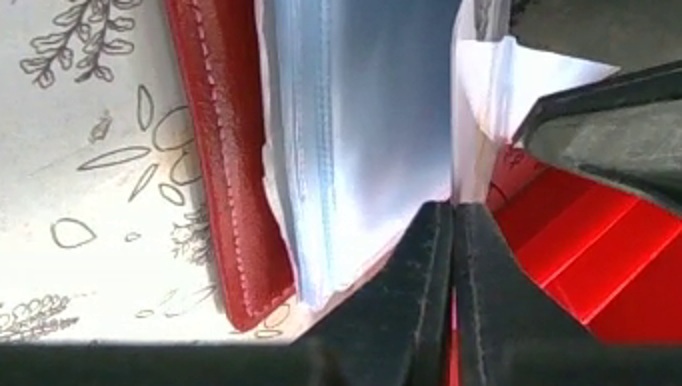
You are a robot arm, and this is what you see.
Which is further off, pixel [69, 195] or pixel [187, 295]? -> Pixel [187, 295] is deeper.
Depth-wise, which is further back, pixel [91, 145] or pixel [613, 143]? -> Looks like pixel [613, 143].
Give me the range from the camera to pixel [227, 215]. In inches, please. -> 6.2 inches from the camera.
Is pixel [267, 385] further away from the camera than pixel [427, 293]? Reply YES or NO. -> NO
